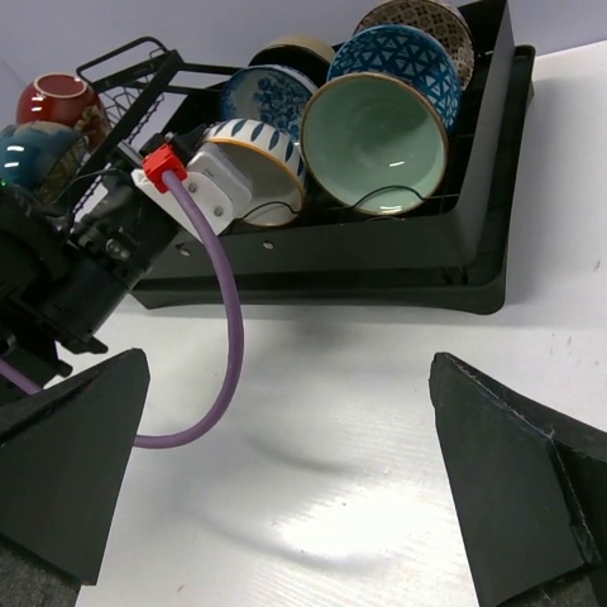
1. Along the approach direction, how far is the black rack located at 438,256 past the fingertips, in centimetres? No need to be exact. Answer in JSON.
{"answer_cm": 16}
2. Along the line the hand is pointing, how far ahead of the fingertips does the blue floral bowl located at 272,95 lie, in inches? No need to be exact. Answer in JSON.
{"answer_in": 16}
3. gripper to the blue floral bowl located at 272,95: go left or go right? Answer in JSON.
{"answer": "left"}
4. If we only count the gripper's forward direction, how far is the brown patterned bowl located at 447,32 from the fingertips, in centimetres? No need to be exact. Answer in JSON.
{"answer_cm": 36}
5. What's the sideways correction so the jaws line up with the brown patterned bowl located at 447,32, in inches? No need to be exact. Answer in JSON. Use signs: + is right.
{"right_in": 5}
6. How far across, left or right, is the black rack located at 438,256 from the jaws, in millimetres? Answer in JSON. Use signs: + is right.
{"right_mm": 97}
